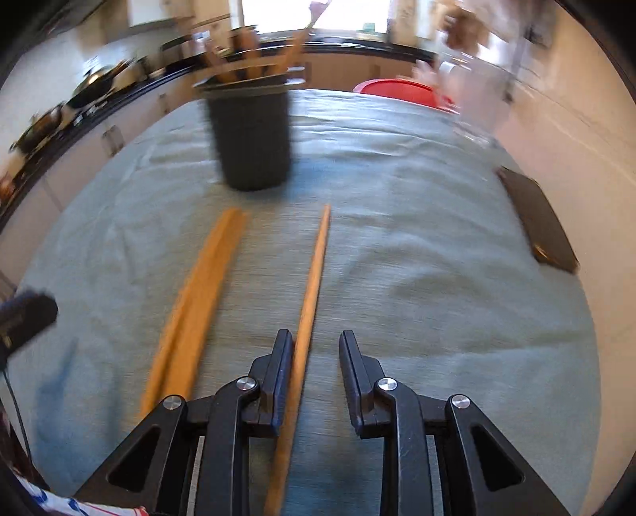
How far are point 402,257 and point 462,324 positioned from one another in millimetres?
61

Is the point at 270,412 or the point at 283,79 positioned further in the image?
the point at 283,79

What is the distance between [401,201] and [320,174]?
0.255 ft

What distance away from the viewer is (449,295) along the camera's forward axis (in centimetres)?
14.2

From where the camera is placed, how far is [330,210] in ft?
0.61

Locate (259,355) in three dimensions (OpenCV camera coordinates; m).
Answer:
(-0.029, 0.044, 0.124)

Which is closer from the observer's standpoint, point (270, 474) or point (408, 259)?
point (270, 474)

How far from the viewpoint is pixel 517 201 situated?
7.67 inches

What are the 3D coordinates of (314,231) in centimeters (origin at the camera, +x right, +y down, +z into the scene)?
(0.1, -3.1, 17.3)

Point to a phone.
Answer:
(536, 222)

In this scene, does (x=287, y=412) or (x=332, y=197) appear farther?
(x=332, y=197)

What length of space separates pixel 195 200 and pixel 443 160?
0.904 ft

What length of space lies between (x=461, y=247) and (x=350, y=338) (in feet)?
0.41

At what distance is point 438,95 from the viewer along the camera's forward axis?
1.904 ft

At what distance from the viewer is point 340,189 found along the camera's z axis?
0.20 metres

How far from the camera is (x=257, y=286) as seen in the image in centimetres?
14.8

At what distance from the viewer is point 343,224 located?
17.7cm

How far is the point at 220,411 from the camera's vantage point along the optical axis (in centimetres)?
6.2
